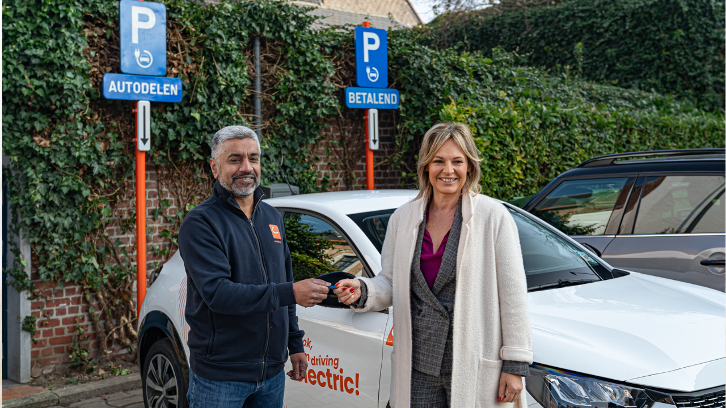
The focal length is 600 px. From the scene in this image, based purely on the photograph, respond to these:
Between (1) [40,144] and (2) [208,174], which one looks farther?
(2) [208,174]

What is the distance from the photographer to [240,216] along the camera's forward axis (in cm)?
240

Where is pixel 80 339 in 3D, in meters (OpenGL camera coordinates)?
(-2.57, -1.23, -5.47)

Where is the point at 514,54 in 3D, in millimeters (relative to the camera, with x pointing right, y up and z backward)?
(2370, 2352, -9414)

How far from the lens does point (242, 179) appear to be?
7.79ft

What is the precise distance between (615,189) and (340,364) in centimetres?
293

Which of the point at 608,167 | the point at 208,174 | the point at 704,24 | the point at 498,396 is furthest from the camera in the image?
the point at 704,24

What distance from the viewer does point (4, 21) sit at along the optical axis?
4793 millimetres

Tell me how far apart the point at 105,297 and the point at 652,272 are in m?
4.65

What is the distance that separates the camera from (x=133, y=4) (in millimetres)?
5141

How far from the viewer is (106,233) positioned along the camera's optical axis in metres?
5.52

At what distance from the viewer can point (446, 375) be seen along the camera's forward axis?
7.14 feet

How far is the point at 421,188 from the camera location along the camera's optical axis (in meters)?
2.44

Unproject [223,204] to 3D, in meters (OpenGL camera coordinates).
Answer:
(-0.55, 0.00, -2.38)

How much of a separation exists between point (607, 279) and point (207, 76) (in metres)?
4.22

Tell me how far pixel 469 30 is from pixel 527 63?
1.68 metres

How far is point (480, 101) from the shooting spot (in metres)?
7.34

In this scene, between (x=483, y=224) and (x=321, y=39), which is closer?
(x=483, y=224)

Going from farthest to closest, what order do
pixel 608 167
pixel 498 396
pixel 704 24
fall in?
pixel 704 24
pixel 608 167
pixel 498 396

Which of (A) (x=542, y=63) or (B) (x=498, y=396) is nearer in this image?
(B) (x=498, y=396)

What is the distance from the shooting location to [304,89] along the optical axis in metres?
6.58

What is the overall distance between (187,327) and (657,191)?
3.46m

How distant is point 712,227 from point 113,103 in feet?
16.4
